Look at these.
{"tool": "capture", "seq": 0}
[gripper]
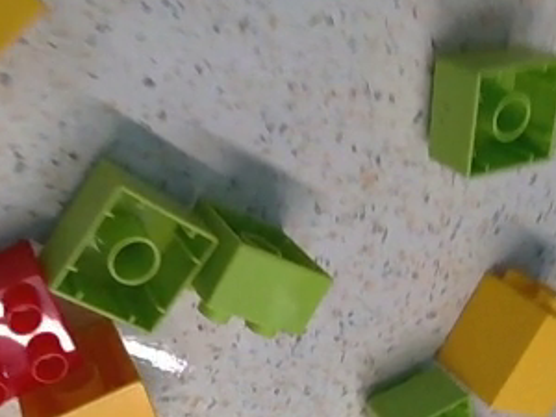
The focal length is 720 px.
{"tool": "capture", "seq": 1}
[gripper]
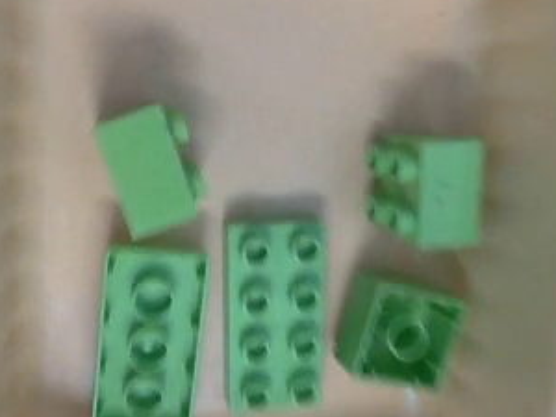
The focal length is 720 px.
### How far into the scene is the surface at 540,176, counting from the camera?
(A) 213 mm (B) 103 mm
A

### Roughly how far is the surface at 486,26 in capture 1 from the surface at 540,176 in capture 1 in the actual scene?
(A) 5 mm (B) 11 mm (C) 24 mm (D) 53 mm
D

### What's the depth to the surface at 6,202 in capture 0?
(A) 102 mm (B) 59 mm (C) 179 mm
C

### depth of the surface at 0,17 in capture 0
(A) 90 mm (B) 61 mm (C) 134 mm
C

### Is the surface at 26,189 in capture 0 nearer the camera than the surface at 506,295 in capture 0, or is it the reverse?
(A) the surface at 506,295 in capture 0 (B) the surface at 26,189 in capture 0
B

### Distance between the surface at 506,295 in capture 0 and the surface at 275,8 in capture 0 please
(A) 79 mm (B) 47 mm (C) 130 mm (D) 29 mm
C

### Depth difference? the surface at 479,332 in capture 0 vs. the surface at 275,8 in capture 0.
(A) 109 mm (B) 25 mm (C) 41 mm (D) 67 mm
D

